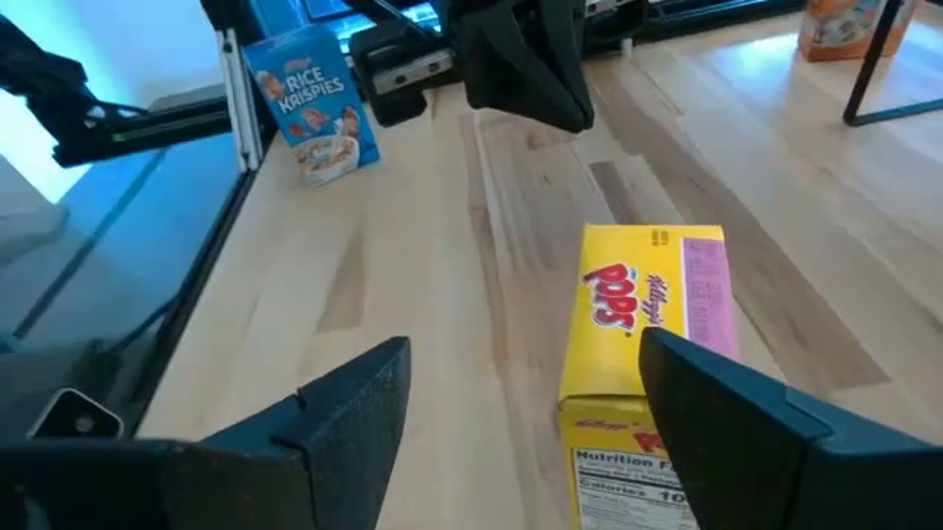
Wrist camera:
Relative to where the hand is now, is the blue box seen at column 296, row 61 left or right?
Left.
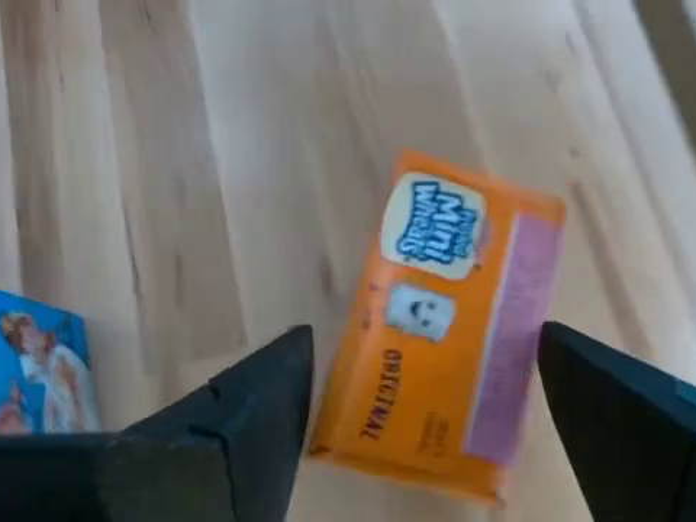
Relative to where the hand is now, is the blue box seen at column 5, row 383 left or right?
Left.
